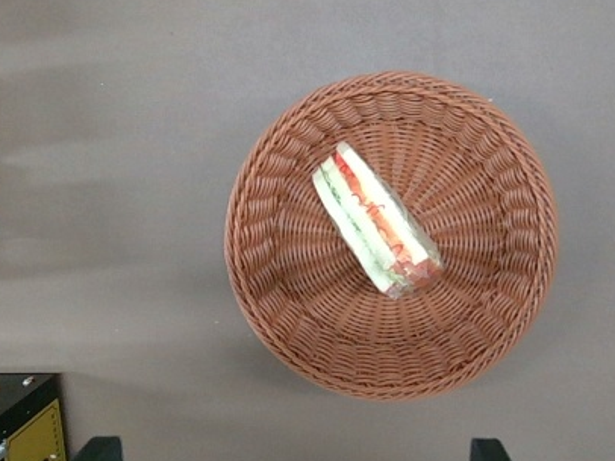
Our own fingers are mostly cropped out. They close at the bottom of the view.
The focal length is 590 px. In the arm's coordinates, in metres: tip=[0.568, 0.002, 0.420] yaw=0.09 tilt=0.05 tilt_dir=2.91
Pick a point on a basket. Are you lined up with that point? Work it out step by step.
Basket: pixel (493, 297)
Going straight down, the gripper lands at: (350, 248)
Gap right in the picture ≈ 0.136 m
Gap up in the picture ≈ -0.045 m
Picture right, in the arm's axes = (cos(yaw), sin(yaw)) = (cos(0.09), sin(0.09)) = (0.996, 0.090)
Picture up, in the arm's axes = (-sin(yaw), cos(yaw)) = (-0.090, 0.996)
Move = gap right * picture right + gap up * picture up = 0.136 * (0.996, 0.090) + (-0.045) * (-0.090, 0.996) = (0.140, -0.033) m
New position = tip + move = (0.568, 0.002) + (0.140, -0.033) = (0.708, -0.031) m
Length of the move = sqrt(0.140^2 + (-0.033)^2) = 0.144 m
Lined up (within 0.02 m)? 0.144 >= 0.02, so no
